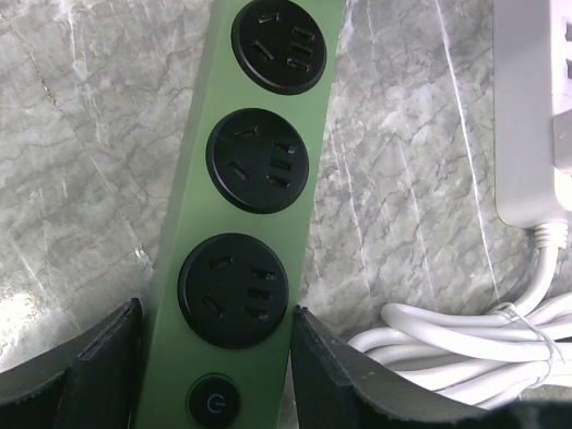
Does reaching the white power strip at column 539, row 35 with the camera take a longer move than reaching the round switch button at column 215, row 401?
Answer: yes
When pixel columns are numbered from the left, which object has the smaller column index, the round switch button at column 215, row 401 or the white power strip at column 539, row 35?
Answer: the round switch button
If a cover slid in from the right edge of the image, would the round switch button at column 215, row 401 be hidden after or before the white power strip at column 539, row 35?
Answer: after
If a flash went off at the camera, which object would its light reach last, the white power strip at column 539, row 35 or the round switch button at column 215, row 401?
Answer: the white power strip
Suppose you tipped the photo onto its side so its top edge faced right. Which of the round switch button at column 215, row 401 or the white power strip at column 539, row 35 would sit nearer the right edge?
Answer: the white power strip
